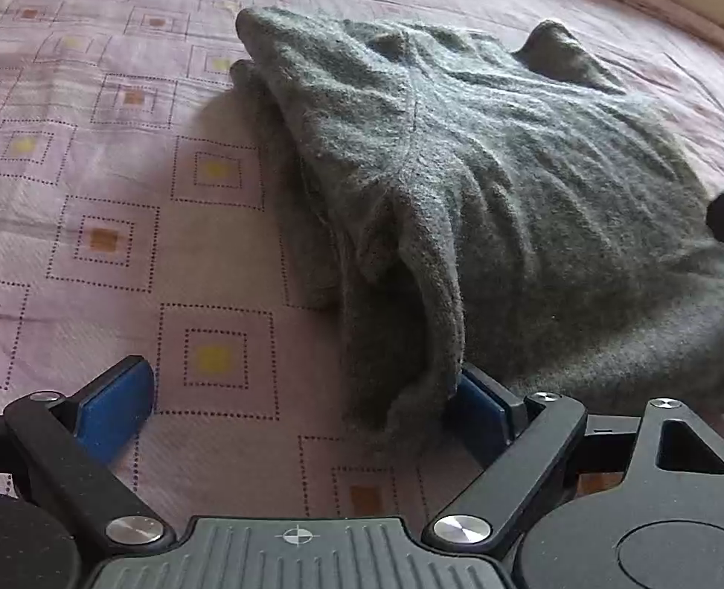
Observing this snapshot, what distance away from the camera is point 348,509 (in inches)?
5.52

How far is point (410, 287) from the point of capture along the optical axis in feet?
0.487

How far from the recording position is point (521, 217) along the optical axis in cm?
16.0

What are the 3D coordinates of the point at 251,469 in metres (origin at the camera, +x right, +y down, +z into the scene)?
(-0.028, 0.047, 0.140)

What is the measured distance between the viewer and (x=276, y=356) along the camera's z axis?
0.536ft

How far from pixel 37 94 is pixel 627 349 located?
0.255 metres

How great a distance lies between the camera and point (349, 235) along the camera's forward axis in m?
0.151

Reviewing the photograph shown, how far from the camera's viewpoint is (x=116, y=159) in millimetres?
195

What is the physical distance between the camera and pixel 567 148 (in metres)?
0.195

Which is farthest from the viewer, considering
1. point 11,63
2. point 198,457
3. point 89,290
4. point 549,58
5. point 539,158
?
point 549,58

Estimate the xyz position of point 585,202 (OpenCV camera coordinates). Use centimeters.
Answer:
(7.7, -3.0, 17.7)

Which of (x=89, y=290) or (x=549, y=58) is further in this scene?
(x=549, y=58)

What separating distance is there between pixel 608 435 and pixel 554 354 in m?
0.069

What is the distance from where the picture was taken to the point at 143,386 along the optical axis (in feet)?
0.423

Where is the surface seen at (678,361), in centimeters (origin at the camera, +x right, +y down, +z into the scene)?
(10.3, 2.4, 15.8)

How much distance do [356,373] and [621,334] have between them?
0.088 m

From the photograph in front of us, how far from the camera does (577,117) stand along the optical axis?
21.9cm

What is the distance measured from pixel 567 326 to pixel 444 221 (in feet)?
0.179

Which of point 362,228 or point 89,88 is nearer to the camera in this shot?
point 362,228

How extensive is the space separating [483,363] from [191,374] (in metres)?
0.083

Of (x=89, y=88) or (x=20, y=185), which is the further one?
(x=89, y=88)

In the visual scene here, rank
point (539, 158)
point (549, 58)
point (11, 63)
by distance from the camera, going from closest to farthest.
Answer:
point (539, 158), point (11, 63), point (549, 58)

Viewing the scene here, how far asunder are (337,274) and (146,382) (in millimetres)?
71
